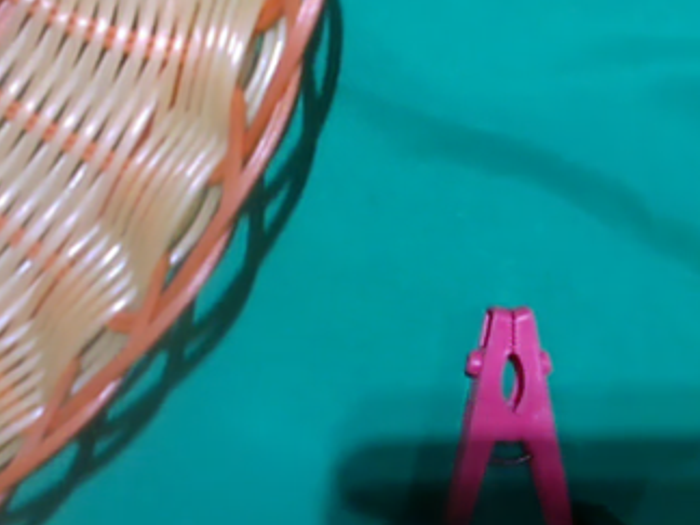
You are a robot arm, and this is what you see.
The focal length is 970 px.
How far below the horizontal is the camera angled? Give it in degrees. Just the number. 89
